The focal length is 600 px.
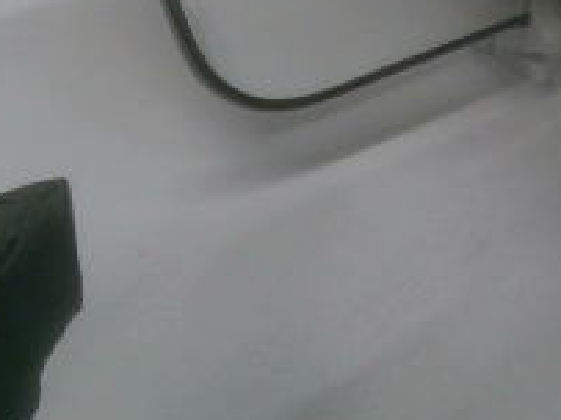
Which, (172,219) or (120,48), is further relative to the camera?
(120,48)

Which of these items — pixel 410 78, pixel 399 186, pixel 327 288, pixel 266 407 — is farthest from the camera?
pixel 410 78

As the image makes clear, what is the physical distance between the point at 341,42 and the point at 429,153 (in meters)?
0.052

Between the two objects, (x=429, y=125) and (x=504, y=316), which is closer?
(x=504, y=316)

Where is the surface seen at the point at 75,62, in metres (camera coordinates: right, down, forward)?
(-0.086, -0.063, 0.249)

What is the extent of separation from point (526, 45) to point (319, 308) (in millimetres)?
129

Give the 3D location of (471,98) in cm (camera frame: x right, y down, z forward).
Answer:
(7.3, -4.3, 22.7)

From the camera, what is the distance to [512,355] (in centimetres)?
16.5

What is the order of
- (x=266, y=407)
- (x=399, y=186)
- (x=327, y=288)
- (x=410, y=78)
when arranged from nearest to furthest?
(x=266, y=407), (x=327, y=288), (x=399, y=186), (x=410, y=78)

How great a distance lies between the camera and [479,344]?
0.167m

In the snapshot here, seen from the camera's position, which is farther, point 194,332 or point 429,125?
point 429,125

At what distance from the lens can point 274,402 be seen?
15.9cm

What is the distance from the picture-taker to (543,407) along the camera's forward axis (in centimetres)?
15.6

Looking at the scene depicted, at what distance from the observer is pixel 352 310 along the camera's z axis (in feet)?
0.573

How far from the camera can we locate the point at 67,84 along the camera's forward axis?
0.791ft

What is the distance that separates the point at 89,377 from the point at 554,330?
128 millimetres

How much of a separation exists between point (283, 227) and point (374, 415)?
0.064 metres

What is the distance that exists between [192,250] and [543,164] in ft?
0.402

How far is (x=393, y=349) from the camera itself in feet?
0.548

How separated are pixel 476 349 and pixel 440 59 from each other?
12.5 cm

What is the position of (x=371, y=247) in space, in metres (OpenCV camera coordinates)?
(0.028, 0.011, 0.188)

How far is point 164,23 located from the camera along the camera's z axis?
10.45 inches

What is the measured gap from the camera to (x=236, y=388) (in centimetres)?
16.2
